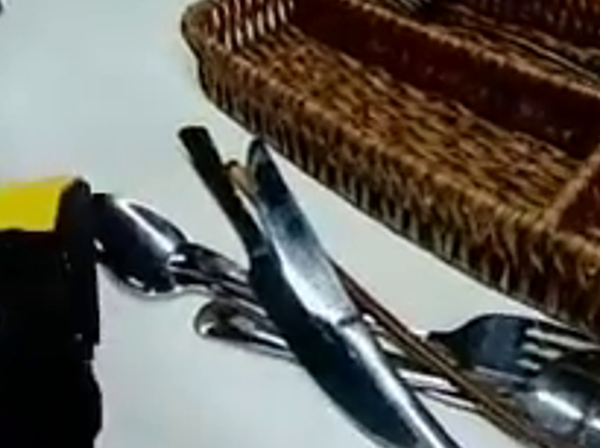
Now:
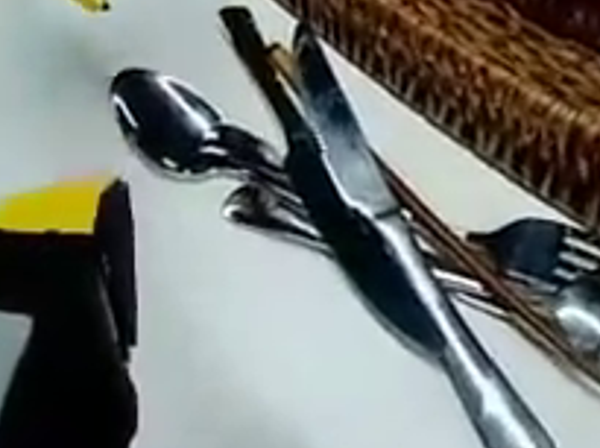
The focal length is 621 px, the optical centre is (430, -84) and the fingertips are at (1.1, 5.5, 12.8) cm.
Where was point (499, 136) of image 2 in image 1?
[453, 236]
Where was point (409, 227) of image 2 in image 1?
[372, 331]
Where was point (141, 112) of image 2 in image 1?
[107, 235]
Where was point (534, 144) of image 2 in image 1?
[486, 243]
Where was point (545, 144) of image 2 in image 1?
[497, 243]
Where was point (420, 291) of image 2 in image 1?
[387, 390]
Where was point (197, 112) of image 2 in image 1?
[161, 233]
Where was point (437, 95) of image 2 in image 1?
[390, 200]
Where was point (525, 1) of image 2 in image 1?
[474, 98]
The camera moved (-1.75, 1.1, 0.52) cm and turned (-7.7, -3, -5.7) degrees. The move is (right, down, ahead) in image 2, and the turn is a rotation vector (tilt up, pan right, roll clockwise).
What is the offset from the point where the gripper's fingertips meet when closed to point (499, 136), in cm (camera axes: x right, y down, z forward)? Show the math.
In image 1: (453, 236)
Lens distortion: too large to triangulate
Depth by eye ≈ 24.0 cm
Right of the camera ≈ 2.8 cm
Down from the camera ≈ 8.9 cm
Offset = (right, down, depth) - fingertips = (2.8, 8.9, 24.0) - (1.1, 5.5, 12.8) = (1.7, 3.4, 11.2) cm
Would the fingertips close on that exact spot? no
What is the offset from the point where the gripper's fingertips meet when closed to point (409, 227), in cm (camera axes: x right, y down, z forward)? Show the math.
In image 1: (372, 331)
Lens distortion: too large to triangulate
Depth by eye ≈ 21.5 cm
Right of the camera ≈ -0.8 cm
Down from the camera ≈ 11.8 cm
Offset = (right, down, depth) - fingertips = (-0.8, 11.8, 21.5) - (1.1, 5.5, 12.8) = (-1.9, 6.3, 8.7) cm
Would the fingertips close on that exact spot? no
